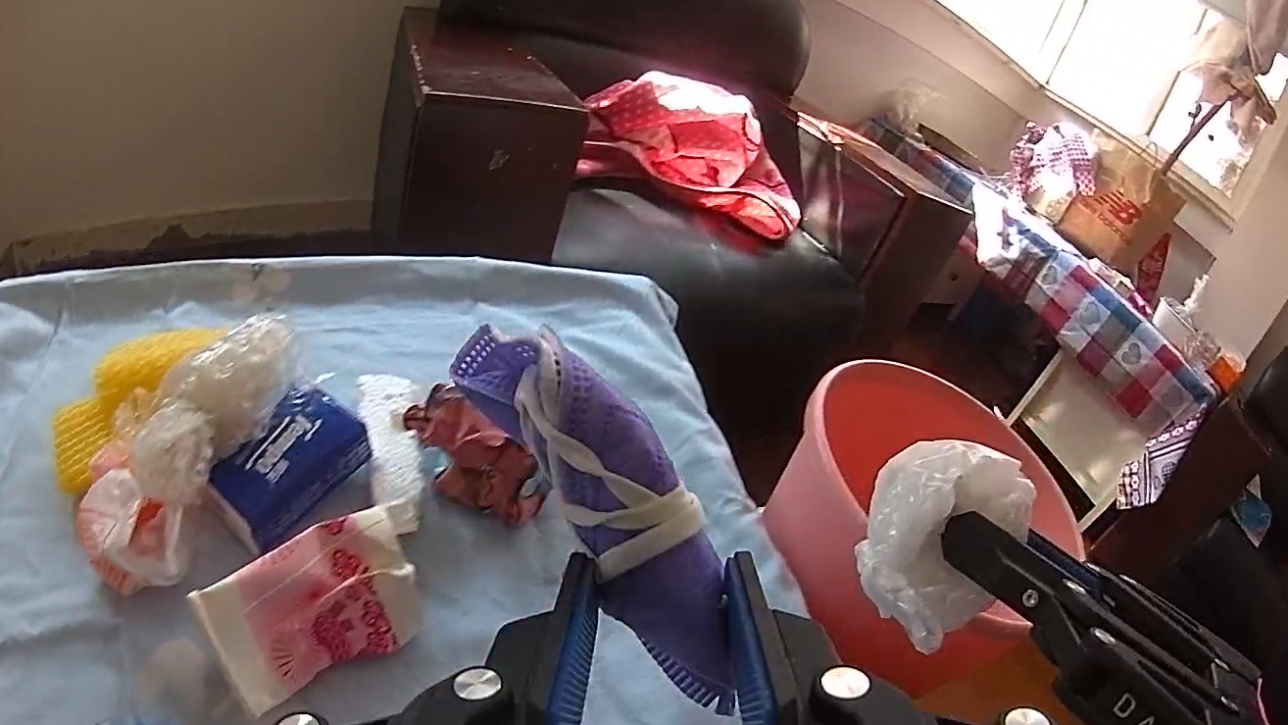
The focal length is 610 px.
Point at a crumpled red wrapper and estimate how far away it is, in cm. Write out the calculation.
Pixel: (482, 462)
Opposite edges: (407, 407), (534, 515)
Size in the image = sqrt((534 - 407)**2 + (515 - 407)**2) = 167 px
Physical size ~ 7.5 cm
Distance = focal length * physical size / size in the image = 610 * 7.5 / 167 = 27.4 cm
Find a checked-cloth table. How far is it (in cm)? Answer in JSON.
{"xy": [1100, 315], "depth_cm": 117.3}
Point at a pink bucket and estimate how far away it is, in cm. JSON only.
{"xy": [865, 423], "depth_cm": 43.4}
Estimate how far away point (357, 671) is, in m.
0.195
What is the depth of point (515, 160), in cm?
57.5
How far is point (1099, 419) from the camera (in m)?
1.254
